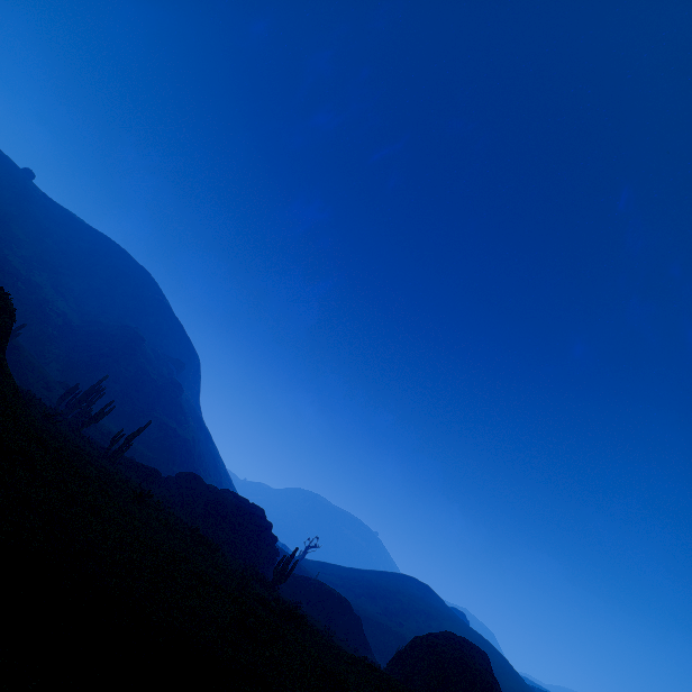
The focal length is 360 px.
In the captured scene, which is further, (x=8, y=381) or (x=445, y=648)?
(x=445, y=648)

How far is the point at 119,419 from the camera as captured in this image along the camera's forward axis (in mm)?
63093

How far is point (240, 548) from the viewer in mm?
34492

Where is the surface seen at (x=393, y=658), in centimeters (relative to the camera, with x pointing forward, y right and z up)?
(2357, 316, -2071)

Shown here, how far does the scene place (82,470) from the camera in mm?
11056

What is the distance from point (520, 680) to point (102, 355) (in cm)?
10390

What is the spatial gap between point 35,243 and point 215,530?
82499mm

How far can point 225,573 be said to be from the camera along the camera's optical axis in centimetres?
1355

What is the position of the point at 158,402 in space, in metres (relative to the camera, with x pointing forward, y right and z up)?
(75.32, -39.25, -11.96)

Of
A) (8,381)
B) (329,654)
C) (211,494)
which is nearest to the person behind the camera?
(8,381)

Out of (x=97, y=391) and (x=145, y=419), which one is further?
(x=145, y=419)

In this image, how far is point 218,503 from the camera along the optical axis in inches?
1381

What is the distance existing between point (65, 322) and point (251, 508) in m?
58.0

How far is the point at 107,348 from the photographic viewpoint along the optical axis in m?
72.9

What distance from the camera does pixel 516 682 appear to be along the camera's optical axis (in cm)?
6618

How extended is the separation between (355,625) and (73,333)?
69997 millimetres

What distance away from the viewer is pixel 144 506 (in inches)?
540

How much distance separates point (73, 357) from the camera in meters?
64.5

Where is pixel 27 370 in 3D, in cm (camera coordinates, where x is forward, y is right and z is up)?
(4338, -3845, -295)

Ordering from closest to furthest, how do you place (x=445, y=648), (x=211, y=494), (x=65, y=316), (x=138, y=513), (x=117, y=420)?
(x=138, y=513) → (x=445, y=648) → (x=211, y=494) → (x=117, y=420) → (x=65, y=316)

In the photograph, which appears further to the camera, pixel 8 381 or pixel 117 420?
pixel 117 420

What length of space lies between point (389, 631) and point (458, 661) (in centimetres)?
5319

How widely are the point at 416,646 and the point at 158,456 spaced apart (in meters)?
55.9
